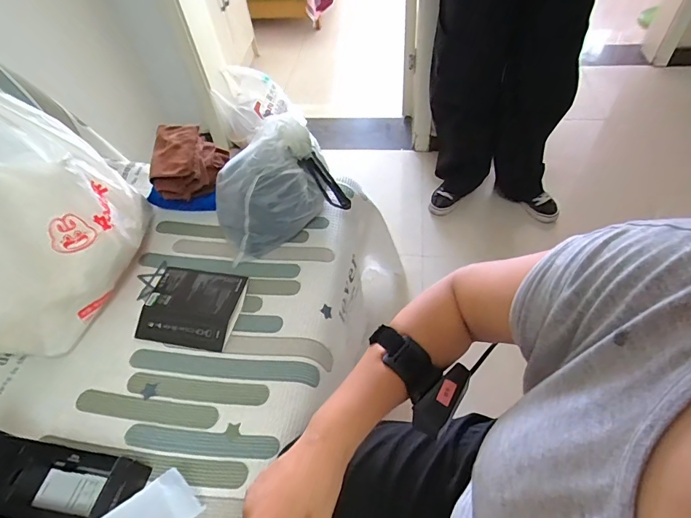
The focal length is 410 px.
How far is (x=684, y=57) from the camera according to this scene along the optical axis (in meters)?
2.012

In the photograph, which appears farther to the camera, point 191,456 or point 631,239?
point 191,456

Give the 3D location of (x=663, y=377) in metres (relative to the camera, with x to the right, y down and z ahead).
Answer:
(0.167, 0.062, 0.207)

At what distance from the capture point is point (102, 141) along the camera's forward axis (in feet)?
3.569

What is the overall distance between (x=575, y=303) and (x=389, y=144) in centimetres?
168.5

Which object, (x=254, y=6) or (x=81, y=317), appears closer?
(x=81, y=317)

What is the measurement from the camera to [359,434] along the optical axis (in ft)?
1.161

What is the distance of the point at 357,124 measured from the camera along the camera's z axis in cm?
189.7

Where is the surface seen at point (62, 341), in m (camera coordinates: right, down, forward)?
(-0.508, 0.149, 0.765)

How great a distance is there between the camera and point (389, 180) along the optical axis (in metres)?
1.910

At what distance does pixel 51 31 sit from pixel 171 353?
1429 millimetres

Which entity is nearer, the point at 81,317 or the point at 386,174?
the point at 81,317

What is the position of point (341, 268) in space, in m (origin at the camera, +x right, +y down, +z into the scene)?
(-0.009, 0.022, 0.916)

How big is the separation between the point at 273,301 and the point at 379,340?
45.9 cm

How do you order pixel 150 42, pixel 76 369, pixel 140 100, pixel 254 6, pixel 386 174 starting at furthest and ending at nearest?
pixel 254 6 → pixel 386 174 → pixel 140 100 → pixel 150 42 → pixel 76 369

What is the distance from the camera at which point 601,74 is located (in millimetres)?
2009

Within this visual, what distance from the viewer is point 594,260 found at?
266mm

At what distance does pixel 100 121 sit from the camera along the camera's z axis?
67.63 inches

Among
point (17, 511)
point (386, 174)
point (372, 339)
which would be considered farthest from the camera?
point (386, 174)

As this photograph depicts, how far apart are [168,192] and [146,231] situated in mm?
116

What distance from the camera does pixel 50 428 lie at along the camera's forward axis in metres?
0.707

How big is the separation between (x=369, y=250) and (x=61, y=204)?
744 millimetres

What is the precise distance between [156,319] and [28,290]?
201 millimetres
